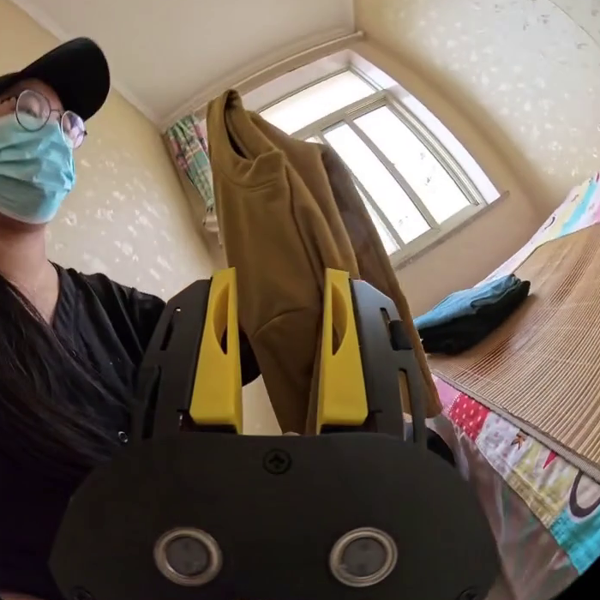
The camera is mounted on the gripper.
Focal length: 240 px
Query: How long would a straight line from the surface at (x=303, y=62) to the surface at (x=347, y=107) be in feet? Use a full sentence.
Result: The vector from the surface at (x=303, y=62) to the surface at (x=347, y=107) has a length of 2.4 ft.
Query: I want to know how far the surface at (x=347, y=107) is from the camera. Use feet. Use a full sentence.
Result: The camera sees the surface at (x=347, y=107) at a depth of 5.4 ft.
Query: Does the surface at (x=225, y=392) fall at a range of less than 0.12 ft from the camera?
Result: no
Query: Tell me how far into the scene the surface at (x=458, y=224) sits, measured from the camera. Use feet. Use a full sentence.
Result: The surface at (x=458, y=224) is at a depth of 4.4 ft.
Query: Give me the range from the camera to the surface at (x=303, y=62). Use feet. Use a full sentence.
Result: The surface at (x=303, y=62) is at a depth of 5.3 ft.
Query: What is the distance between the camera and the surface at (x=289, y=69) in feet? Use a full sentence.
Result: The distance between the camera and the surface at (x=289, y=69) comes out to 5.3 ft.
